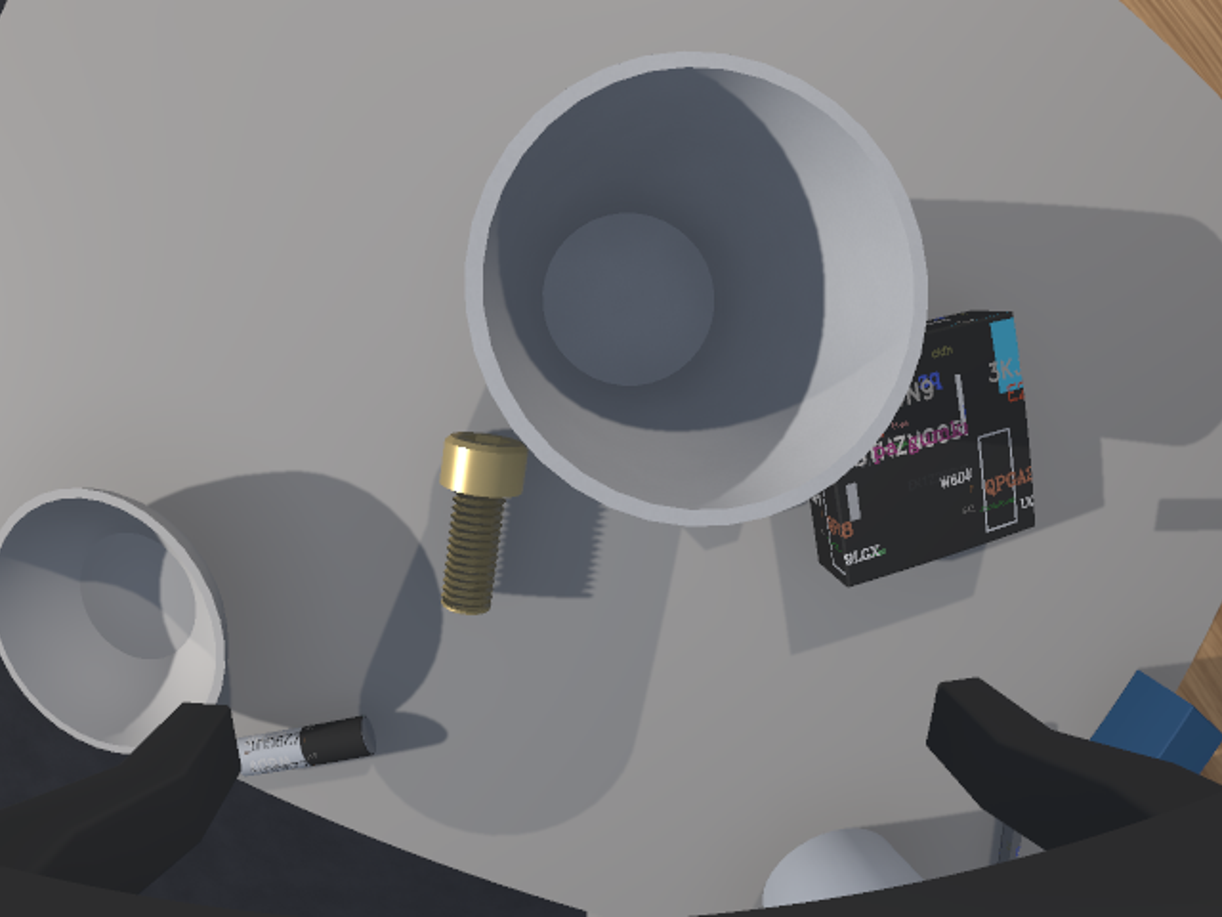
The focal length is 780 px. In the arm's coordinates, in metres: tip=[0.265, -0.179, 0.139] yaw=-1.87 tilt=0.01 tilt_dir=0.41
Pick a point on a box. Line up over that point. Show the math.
Box: at (938, 459)
Spot straight below the gripper: (556, 506)
Gap right in the picture ≈ 0.116 m
Gap up in the picture ≈ 0.018 m
Picture right, in the arm's axes = (cos(yaw), sin(yaw)) = (cos(-1.87), sin(-1.87)) = (-0.295, -0.956)
Picture up, in the arm's axes = (-sin(yaw), cos(yaw)) = (0.956, -0.295)
Move = gap right · picture right + gap up · picture up = 0.116 · (-0.295, -0.956) + 0.018 · (0.956, -0.295) = (-0.017, -0.116) m
Target = tip + move = (0.265, -0.179) + (-0.017, -0.116) = (0.248, -0.295) m
Length of the move = √((-0.017)² + (-0.116)²) = 0.117 m
Lined up to begin with (within 0.02 m)? 0.117 ≥ 0.02, so no
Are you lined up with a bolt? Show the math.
Bolt: at (478, 512)
Spot straight below the gripper: (556, 506)
Gap right in the picture ≈ -0.023 m
Gap up in the picture ≈ 0.003 m
Picture right, in the arm's axes = (cos(yaw), sin(yaw)) = (cos(-1.87), sin(-1.87)) = (-0.295, -0.956)
Picture up, in the arm's axes = (-sin(yaw), cos(yaw)) = (0.956, -0.295)
Move = gap right · picture right + gap up · picture up = -0.023 · (-0.295, -0.956) + 0.003 · (0.956, -0.295) = (0.010, 0.021) m
Target = tip + move = (0.265, -0.179) + (0.010, 0.021) = (0.275, -0.158) m
Length of the move = √(0.010² + 0.021²) = 0.023 m
Lined up (within 0.02 m)? 0.023 ≥ 0.02, so no
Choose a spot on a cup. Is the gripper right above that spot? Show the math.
Cup: at (695, 289)
Spot straight below the gripper: (556, 506)
Gap right in the picture ≈ 0.043 m
Gap up in the picture ≈ 0.068 m
Picture right, in the arm's axes = (cos(yaw), sin(yaw)) = (cos(-1.87), sin(-1.87)) = (-0.295, -0.956)
Picture up, in the arm's axes = (-sin(yaw), cos(yaw)) = (0.956, -0.295)
Move = gap right · picture right + gap up · picture up = 0.043 · (-0.295, -0.956) + 0.068 · (0.956, -0.295) = (0.052, -0.061) m
Target = tip + move = (0.265, -0.179) + (0.052, -0.061) = (0.317, -0.240) m
Length of the move = √(0.052² + (-0.061)²) = 0.080 m
Lined up (within 0.02 m)? 0.080 ≥ 0.02, so no
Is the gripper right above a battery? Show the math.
Battery: at (306, 746)
Spot straight below the gripper: (556, 506)
Gap right in the picture ≈ -0.085 m
Gap up in the picture ≈ -0.081 m
Picture right, in the arm's axes = (cos(yaw), sin(yaw)) = (cos(-1.87), sin(-1.87)) = (-0.295, -0.956)
Picture up, in the arm's axes = (-sin(yaw), cos(yaw)) = (0.956, -0.295)
Move = gap right · picture right + gap up · picture up = -0.085 · (-0.295, -0.956) + (-0.081) · (0.956, -0.295) = (-0.052, 0.105) m
Target = tip + move = (0.265, -0.179) + (-0.052, 0.105) = (0.213, -0.074) m
Length of the move = √((-0.052)² + 0.105²) = 0.117 m
Lined up (within 0.02 m)? 0.117 ≥ 0.02, so no
